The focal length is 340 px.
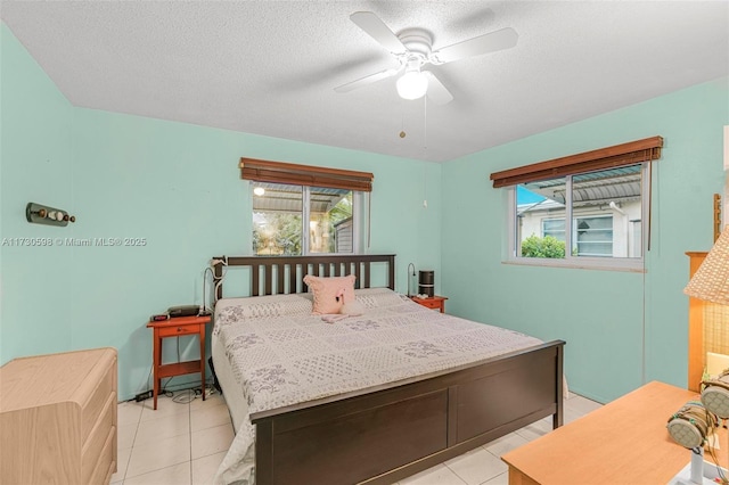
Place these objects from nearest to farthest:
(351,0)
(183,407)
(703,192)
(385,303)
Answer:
(351,0) → (703,192) → (183,407) → (385,303)

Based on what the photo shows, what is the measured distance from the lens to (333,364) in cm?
189

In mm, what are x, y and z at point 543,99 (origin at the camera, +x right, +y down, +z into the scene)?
(1371, -1093, 2566)

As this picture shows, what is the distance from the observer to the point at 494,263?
383cm

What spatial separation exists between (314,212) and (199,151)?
4.30 feet

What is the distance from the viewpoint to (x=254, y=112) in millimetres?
2854

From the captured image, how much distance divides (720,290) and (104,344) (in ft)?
12.6

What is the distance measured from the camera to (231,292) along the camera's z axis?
3.31 m

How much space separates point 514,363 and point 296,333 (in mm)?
1509

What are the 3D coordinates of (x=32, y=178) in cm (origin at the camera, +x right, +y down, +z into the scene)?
(-201, -39, 204)

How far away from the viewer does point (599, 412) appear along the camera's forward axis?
52.4 inches

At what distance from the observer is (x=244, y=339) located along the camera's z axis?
235 cm

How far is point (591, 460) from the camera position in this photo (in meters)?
1.05

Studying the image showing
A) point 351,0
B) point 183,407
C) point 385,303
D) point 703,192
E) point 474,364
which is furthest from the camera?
point 385,303

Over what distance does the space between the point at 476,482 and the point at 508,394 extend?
52 centimetres

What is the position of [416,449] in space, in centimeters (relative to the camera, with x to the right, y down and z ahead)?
(27, 106, 172)

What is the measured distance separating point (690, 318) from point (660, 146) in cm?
168

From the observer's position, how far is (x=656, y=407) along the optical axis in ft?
4.41

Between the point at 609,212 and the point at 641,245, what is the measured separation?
1.35 feet

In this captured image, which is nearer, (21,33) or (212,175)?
(21,33)

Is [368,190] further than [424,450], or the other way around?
[368,190]

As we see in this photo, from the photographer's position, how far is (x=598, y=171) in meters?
3.01

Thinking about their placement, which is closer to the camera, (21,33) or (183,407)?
(21,33)
